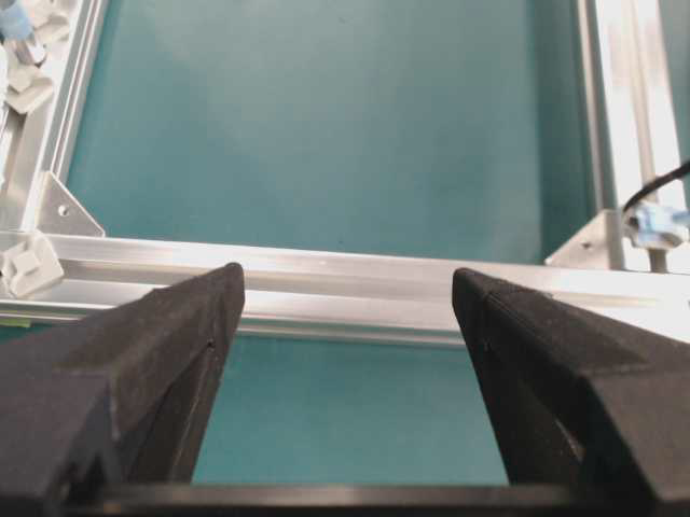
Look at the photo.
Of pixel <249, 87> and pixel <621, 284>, pixel <621, 284> is higher.
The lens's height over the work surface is 28.4 cm.
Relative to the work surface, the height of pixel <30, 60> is 3.4 cm.
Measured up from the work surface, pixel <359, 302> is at 2.6 cm.
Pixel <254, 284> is 1.8 cm above the work surface.
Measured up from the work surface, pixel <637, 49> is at 2.5 cm.
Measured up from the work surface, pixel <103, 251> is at 2.3 cm.
